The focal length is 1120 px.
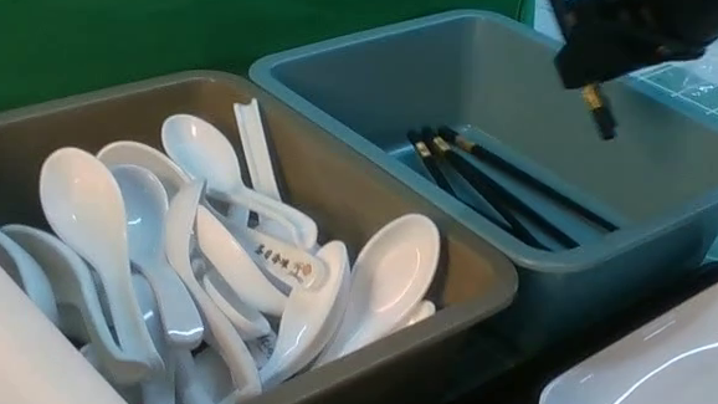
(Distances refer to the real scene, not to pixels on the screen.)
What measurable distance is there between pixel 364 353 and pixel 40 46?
0.290m

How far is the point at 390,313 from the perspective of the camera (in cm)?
58.9

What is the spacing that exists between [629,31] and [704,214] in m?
0.129

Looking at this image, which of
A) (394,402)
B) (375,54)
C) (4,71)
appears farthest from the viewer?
(375,54)

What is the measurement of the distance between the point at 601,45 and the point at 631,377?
0.188 m

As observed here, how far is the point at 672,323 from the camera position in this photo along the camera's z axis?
652 mm

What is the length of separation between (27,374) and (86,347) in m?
0.134

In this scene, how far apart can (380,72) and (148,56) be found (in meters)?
0.173

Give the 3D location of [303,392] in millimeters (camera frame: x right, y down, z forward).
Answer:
(-23, 81, 485)

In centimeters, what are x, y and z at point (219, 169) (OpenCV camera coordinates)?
(-8.0, -1.9, 65.5)

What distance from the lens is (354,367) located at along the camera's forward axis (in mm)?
501

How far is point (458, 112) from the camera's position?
0.874m

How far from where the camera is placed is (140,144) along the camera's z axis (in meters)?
0.659

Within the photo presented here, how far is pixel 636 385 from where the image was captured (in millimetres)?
620

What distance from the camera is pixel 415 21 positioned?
823 mm

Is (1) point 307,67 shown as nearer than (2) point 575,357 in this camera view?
No

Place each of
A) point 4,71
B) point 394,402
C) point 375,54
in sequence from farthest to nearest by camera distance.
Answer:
1. point 375,54
2. point 4,71
3. point 394,402

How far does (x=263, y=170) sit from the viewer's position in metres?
0.665

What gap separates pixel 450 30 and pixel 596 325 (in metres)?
0.275

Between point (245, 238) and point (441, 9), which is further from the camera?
point (441, 9)

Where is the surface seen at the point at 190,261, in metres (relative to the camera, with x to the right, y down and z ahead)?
(-0.087, 0.031, 0.596)

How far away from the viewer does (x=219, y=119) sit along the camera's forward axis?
0.719 m

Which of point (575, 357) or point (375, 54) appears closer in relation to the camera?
point (575, 357)
